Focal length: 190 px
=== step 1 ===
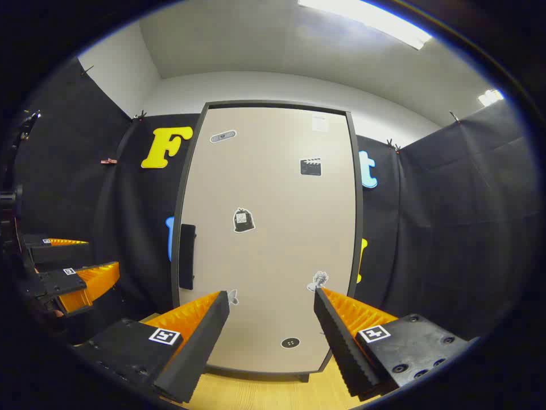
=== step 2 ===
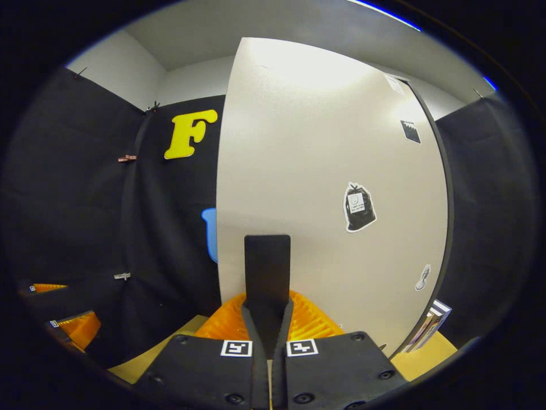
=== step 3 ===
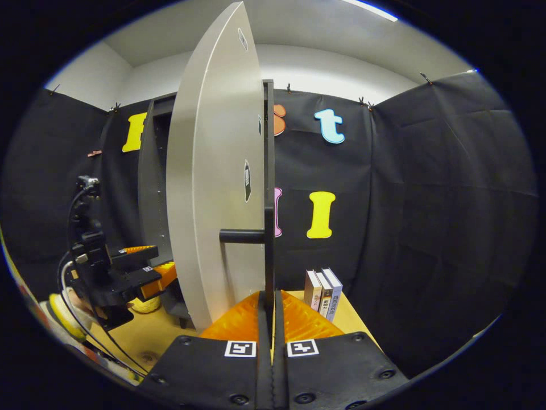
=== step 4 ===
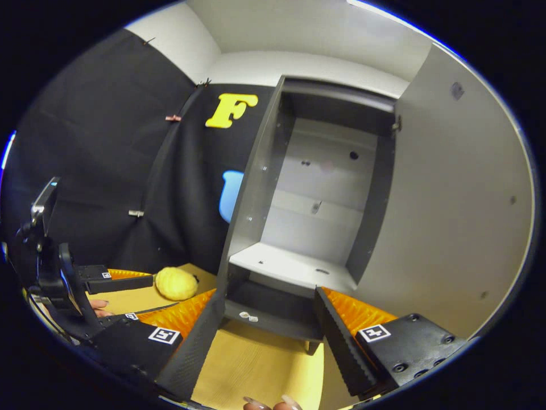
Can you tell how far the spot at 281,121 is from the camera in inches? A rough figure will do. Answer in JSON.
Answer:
{"value_in": 21}
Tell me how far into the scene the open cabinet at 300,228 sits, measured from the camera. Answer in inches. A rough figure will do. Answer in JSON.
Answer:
{"value_in": 26}
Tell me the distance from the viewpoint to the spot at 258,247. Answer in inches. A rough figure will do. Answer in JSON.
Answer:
{"value_in": 23}
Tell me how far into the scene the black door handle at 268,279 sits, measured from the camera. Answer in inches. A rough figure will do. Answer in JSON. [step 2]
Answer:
{"value_in": 5}
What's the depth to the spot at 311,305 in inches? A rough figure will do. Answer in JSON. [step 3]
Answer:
{"value_in": 21}
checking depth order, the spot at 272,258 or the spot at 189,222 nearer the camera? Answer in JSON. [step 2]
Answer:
{"value": "spot at 272,258"}
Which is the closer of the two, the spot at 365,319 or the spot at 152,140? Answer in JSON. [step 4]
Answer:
{"value": "spot at 365,319"}
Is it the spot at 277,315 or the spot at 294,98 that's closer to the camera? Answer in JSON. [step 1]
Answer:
{"value": "spot at 277,315"}
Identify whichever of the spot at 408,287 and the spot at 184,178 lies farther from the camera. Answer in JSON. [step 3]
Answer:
{"value": "spot at 408,287"}
